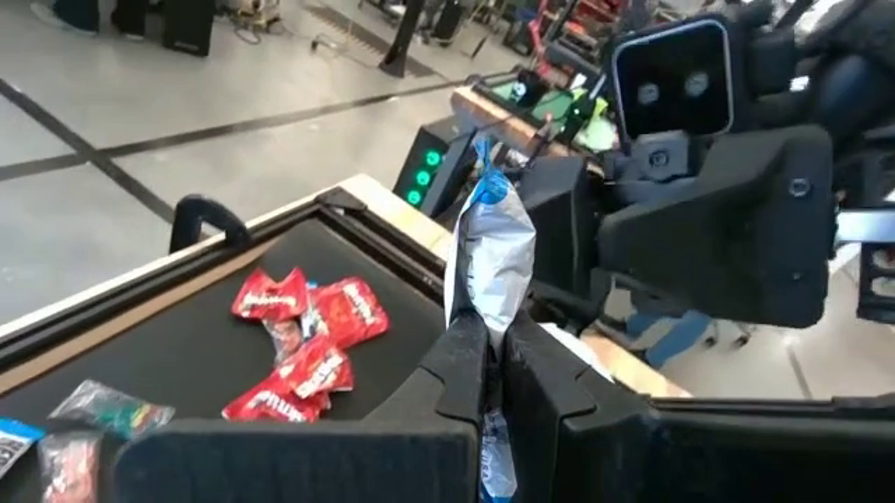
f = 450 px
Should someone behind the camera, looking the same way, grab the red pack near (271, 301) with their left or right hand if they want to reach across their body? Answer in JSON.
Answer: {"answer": "right"}
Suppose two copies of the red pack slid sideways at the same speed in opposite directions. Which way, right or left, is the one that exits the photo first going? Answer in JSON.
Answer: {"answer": "left"}
